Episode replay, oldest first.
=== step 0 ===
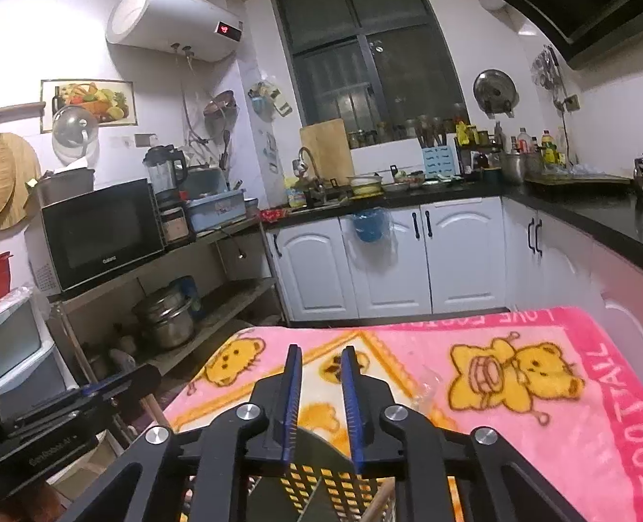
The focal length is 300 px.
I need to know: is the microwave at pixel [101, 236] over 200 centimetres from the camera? no
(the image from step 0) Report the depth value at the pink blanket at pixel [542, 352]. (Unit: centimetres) Roughly 36.7 centimetres from the viewpoint.
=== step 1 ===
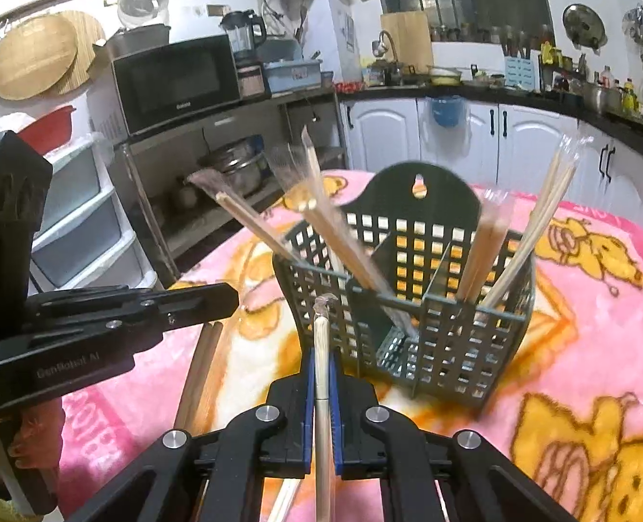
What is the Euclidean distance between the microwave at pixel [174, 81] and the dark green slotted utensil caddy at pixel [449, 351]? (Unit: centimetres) Approximately 95.9 centimetres.
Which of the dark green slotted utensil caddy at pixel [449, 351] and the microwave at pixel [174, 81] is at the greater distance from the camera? The microwave is farther.
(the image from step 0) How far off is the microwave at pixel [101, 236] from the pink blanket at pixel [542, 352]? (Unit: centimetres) Somewhere around 111.8 centimetres.
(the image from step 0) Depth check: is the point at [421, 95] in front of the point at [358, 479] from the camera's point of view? no
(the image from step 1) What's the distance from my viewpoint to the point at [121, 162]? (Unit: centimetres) I'd say 67.2 centimetres.
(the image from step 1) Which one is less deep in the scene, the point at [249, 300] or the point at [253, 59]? The point at [249, 300] is the nearer one.
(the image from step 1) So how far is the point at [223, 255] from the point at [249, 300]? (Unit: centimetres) roughly 14.8 centimetres
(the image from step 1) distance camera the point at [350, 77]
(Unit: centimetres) Roughly 168.8 centimetres from the viewpoint.
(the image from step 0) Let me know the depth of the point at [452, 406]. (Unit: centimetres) 33.4 centimetres from the camera.
